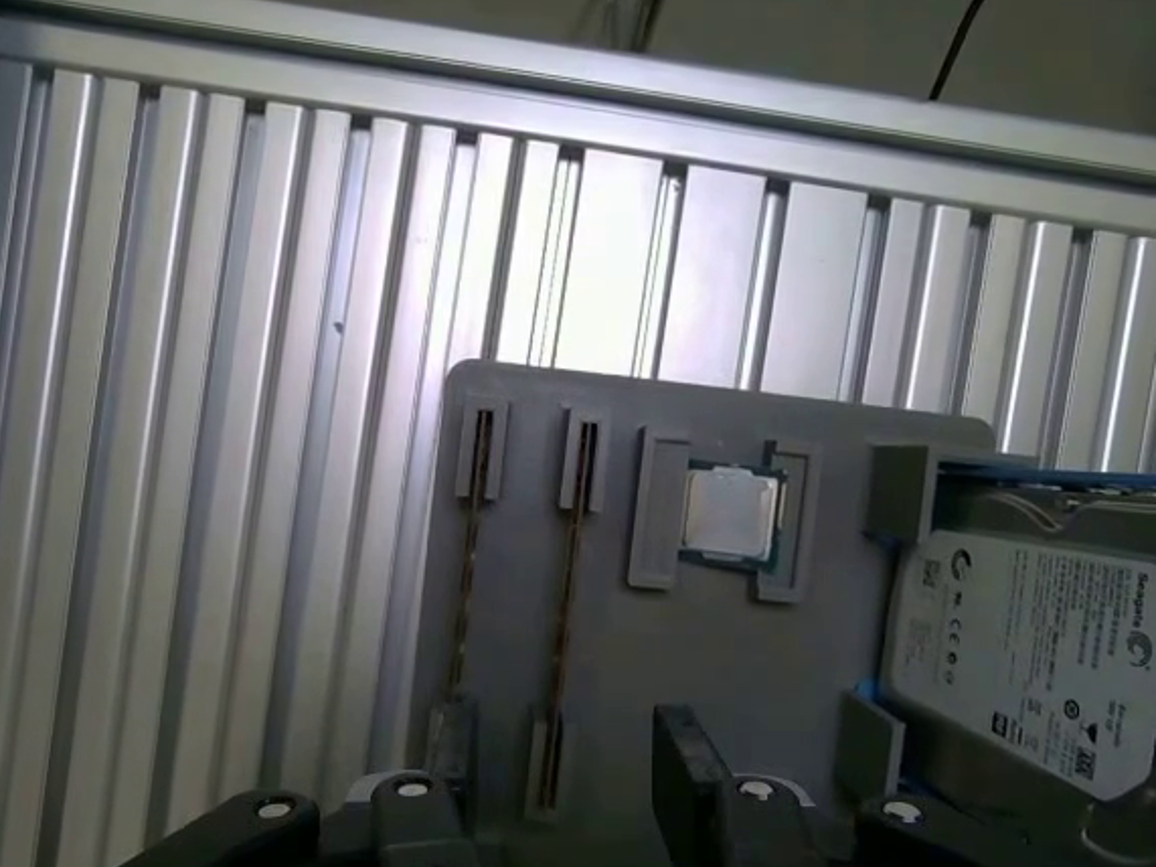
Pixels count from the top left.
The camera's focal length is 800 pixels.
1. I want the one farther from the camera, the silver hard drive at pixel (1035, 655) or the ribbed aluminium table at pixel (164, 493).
The ribbed aluminium table.
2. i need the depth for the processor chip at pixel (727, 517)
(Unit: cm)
28.7 cm.
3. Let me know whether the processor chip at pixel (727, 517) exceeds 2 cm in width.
Yes.
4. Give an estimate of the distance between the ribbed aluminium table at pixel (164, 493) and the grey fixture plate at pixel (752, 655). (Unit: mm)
227 mm.
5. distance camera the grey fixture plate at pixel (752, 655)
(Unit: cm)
29.7 cm.
